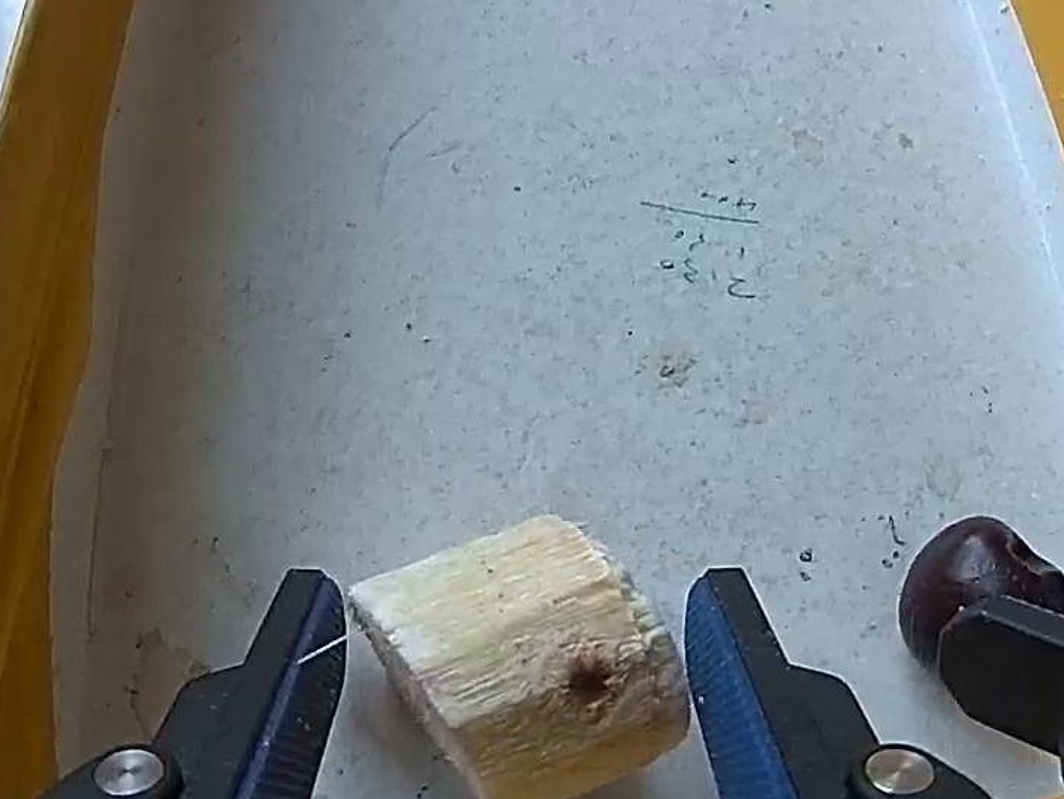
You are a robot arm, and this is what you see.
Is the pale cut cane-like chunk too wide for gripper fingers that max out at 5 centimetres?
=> no
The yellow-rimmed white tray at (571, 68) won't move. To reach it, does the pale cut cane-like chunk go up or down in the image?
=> up
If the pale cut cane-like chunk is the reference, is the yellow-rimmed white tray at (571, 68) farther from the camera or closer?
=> farther
